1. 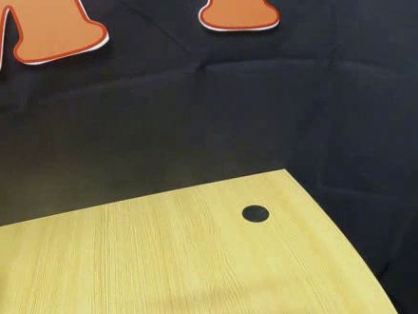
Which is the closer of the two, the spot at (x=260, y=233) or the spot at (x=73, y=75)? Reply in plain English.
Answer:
Of the two, the spot at (x=260, y=233) and the spot at (x=73, y=75), the one nearest the camera is the spot at (x=73, y=75).
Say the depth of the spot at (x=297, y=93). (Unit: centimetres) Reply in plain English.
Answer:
The z-distance from the camera to the spot at (x=297, y=93) is 66.3 cm.
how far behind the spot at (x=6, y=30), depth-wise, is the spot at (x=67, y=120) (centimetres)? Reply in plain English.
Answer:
Relative to the spot at (x=6, y=30), the spot at (x=67, y=120) is further back by 12.9 cm.
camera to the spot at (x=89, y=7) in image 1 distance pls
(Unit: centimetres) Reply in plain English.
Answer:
Relative to the camera, the spot at (x=89, y=7) in image 1 sits at a depth of 43.5 cm.
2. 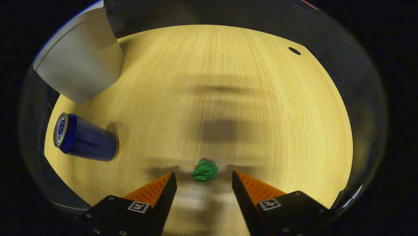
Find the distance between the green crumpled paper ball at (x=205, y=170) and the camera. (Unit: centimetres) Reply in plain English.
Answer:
From where the picture was taken, the green crumpled paper ball at (x=205, y=170) is about 15.5 cm away.
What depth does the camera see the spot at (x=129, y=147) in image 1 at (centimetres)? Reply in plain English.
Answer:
The image puts the spot at (x=129, y=147) in image 1 at a depth of 60.1 cm.
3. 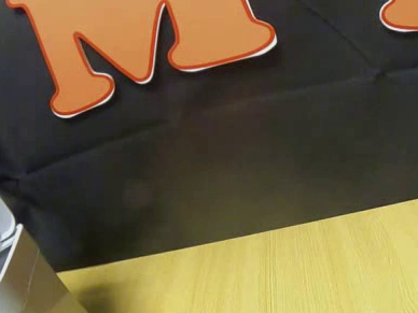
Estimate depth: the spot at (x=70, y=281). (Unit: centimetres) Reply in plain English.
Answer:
The estimated depth of the spot at (x=70, y=281) from the camera is 81.7 cm.
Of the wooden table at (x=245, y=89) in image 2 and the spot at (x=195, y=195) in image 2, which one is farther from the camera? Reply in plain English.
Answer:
Seen from the camera, of the spot at (x=195, y=195) in image 2 and the wooden table at (x=245, y=89) in image 2 the further one is the wooden table at (x=245, y=89) in image 2.
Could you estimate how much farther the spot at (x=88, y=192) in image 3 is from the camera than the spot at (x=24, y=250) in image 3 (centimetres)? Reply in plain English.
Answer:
Along the optical axis, the spot at (x=88, y=192) in image 3 is offset behind the spot at (x=24, y=250) in image 3 by 24.0 cm.
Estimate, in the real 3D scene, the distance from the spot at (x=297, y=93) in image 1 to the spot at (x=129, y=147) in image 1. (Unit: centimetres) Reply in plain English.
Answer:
The actual distance between the spot at (x=297, y=93) in image 1 and the spot at (x=129, y=147) in image 1 is close to 39.6 cm.
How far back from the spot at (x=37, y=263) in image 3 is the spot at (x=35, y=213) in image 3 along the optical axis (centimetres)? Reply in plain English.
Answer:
The depth of the spot at (x=35, y=213) in image 3 minus the depth of the spot at (x=37, y=263) in image 3 comes out to 24.7 cm.
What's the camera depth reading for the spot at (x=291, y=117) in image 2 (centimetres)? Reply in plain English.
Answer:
Seen from the camera, the spot at (x=291, y=117) in image 2 lies at a depth of 19.5 cm.
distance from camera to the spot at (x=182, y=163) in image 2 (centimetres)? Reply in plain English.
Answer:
Measured from the camera, the spot at (x=182, y=163) in image 2 is 16.7 cm away.
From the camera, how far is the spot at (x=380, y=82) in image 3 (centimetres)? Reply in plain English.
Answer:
Along the camera's viewing axis, the spot at (x=380, y=82) in image 3 is 50.7 cm out.
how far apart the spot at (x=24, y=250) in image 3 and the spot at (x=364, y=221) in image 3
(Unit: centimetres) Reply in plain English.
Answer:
The segment joining the spot at (x=24, y=250) in image 3 and the spot at (x=364, y=221) in image 3 has a length of 60.4 cm.
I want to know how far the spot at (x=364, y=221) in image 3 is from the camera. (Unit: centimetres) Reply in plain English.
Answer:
The z-distance from the camera to the spot at (x=364, y=221) in image 3 is 63.0 cm.
